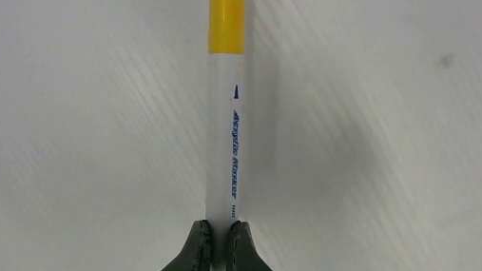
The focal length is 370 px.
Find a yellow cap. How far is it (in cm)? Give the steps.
Position in the image: (226, 9)
Opposite edges: (209, 5), (244, 6)
Span in pixels = √((244 - 209)² + (6 - 5)²) = 35 px
Actual span ≈ 1.2 cm
Distance from the camera = focal length × actual span / span in pixels = 370 × 1.2 / 35 = 12.7 cm
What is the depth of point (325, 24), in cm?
15.9
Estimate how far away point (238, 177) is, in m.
0.138
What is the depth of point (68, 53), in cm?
17.5
